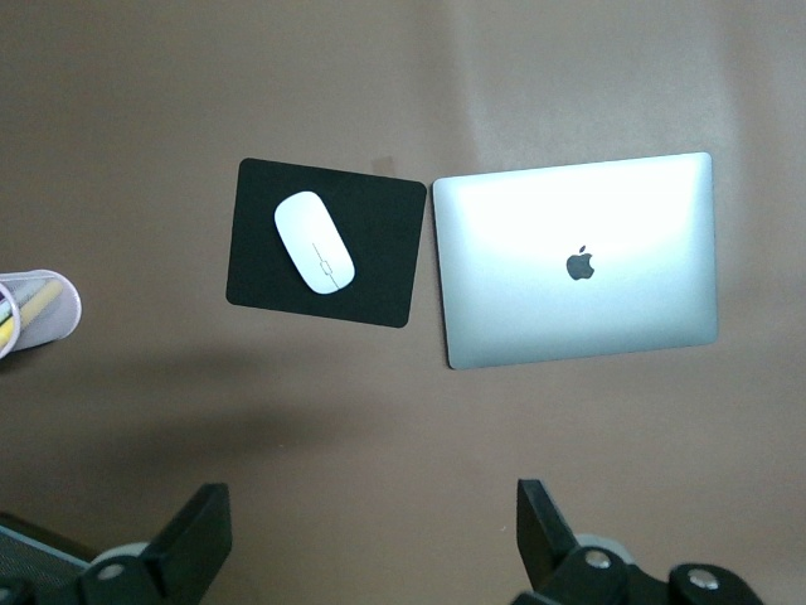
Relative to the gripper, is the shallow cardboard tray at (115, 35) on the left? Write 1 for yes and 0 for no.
I can't answer that: there isn't a shallow cardboard tray in the photo.

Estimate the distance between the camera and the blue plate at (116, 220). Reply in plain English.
This photo doesn't show any blue plate.

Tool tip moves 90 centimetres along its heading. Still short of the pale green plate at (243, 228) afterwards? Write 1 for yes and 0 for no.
I can't find the pale green plate in this picture.

please estimate depth for the silver laptop at (577, 257)
Reply in plain English.
Its depth is about 53.5 centimetres.

